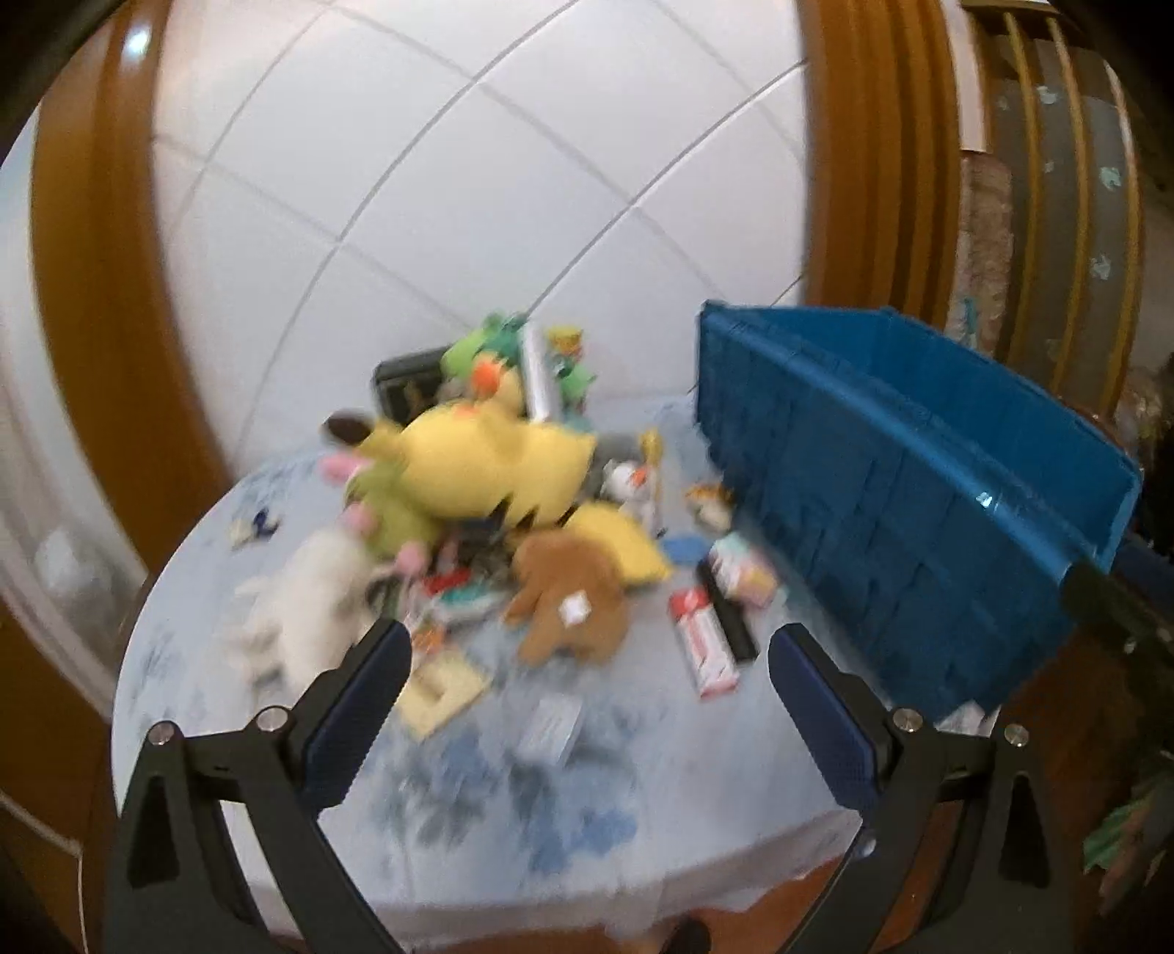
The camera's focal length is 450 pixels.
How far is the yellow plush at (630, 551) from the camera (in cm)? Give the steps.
Physical size ≈ 12.2 cm
Edge pixels: (581, 505), (660, 580)
Apparent size = √((660 - 581)² + (580 - 505)²) = 109 px
Depth = focal length × physical size / apparent size = 450 × 12.2 / 109 = 50.4 cm
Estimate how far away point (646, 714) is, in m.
0.41
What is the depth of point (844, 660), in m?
0.43
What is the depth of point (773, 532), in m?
0.52
